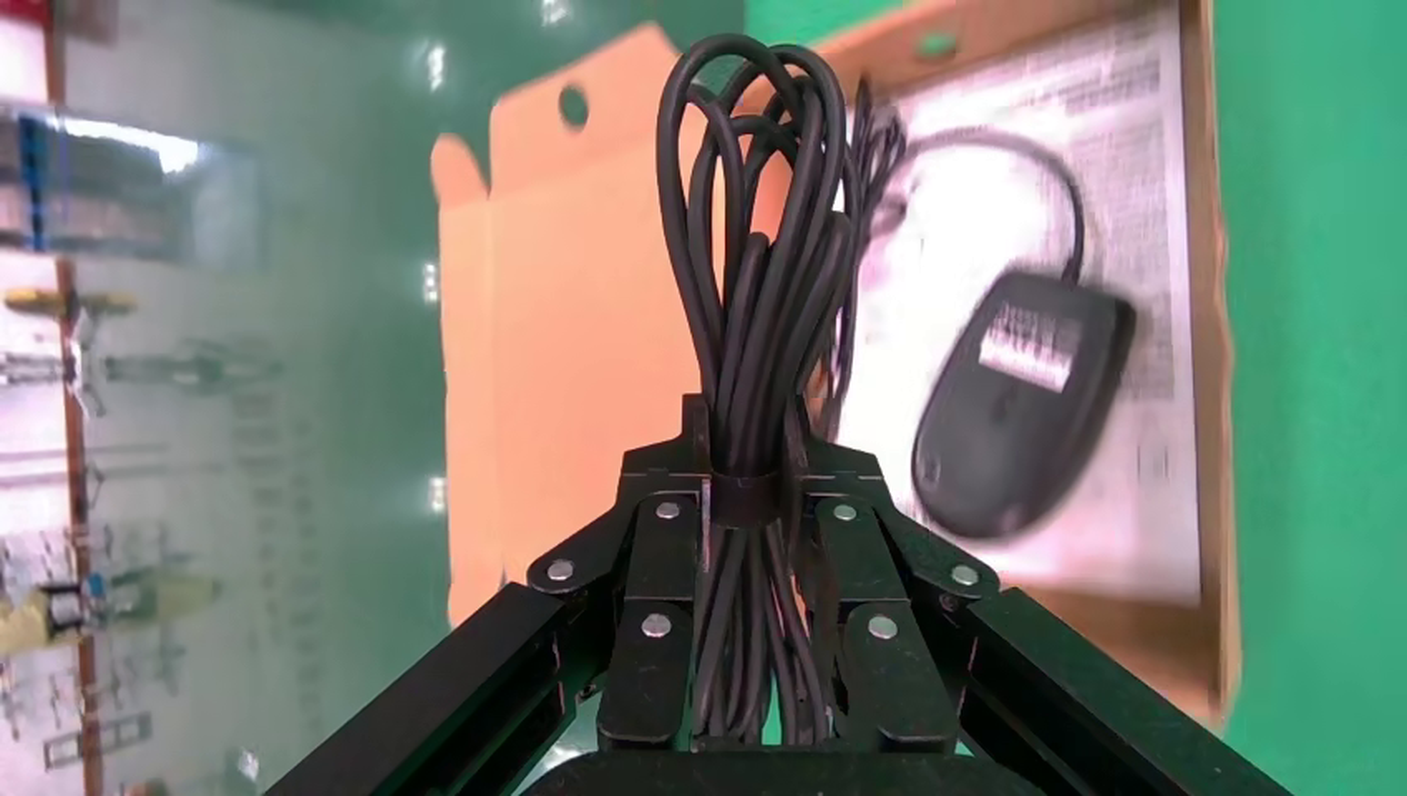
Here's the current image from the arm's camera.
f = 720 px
width check, the mouse vs 10 centimeters: is it wider
(A) No
(B) Yes
=> (A) No
In the real world, how long is the mouse?
(A) 5.1 centimeters
(B) 20.1 centimeters
(C) 39.9 centimeters
(D) 10.1 centimeters
=> (D) 10.1 centimeters
Compute the norm of the vector from the box at pixel (569, 352) to the mouse at pixel (1012, 418).
(A) 10.7 centimeters
(B) 49.6 centimeters
(C) 4.9 centimeters
(D) 23.0 centimeters
=> (D) 23.0 centimeters
